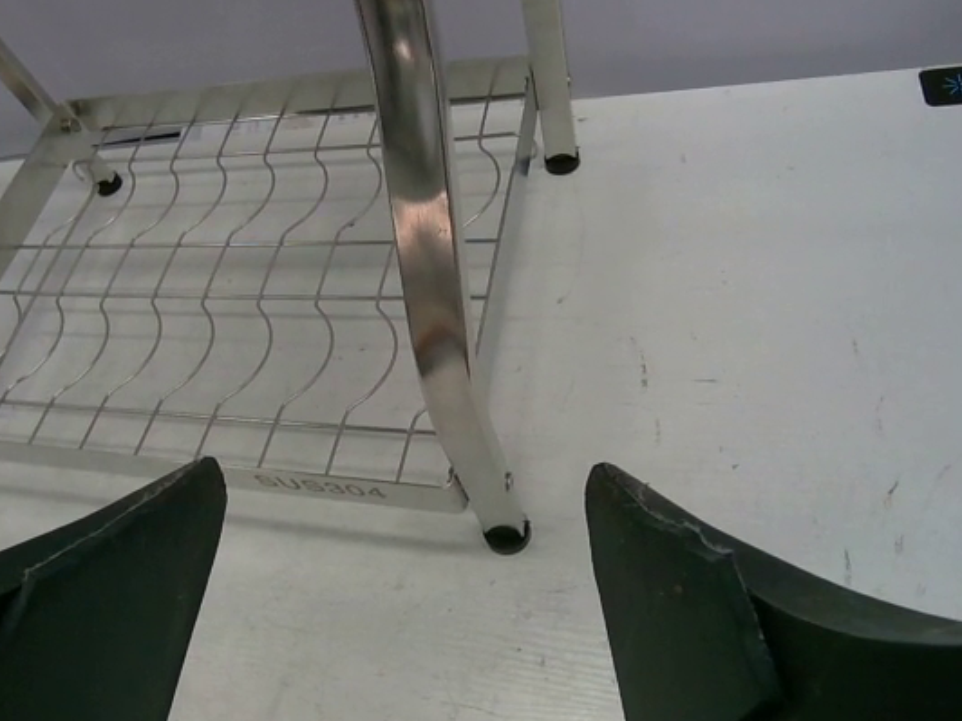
So is the steel dish rack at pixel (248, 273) left of the fingers, or right of them?
a: left
b: right
a
how much further does the gripper need to advance to be level with the steel dish rack
a: 0.15 m
b: 0.07 m
c: 0.30 m
d: 0.04 m
c
